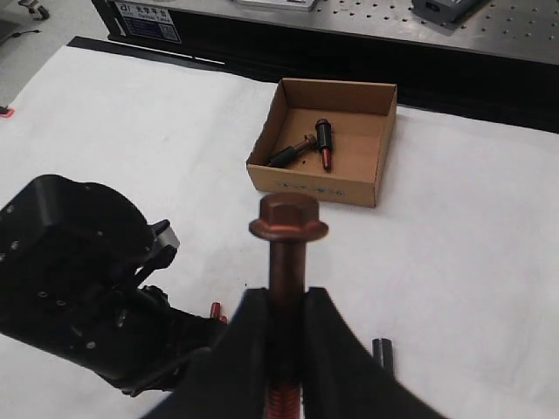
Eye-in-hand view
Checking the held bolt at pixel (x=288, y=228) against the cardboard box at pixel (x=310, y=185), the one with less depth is the held bolt.
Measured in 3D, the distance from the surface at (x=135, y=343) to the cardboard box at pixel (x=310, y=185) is 0.25 m.
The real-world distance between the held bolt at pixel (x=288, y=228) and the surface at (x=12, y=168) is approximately 0.65 m.
